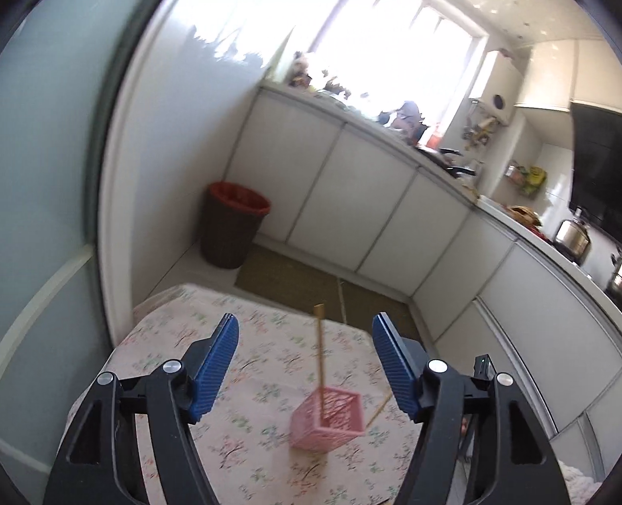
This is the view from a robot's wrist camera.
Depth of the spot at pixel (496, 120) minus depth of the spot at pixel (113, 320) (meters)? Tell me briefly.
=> 0.943 meters behind.
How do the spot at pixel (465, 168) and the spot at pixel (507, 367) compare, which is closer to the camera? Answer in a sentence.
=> I'd say the spot at pixel (507, 367).
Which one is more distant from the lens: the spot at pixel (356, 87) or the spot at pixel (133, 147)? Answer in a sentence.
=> It's the spot at pixel (356, 87).
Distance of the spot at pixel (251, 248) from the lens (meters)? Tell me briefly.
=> Roughly 1.206 meters from the viewpoint.
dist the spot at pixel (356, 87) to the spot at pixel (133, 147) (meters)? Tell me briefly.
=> 1.626 meters or so.
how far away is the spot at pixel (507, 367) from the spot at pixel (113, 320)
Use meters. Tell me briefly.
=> ~1.103 meters
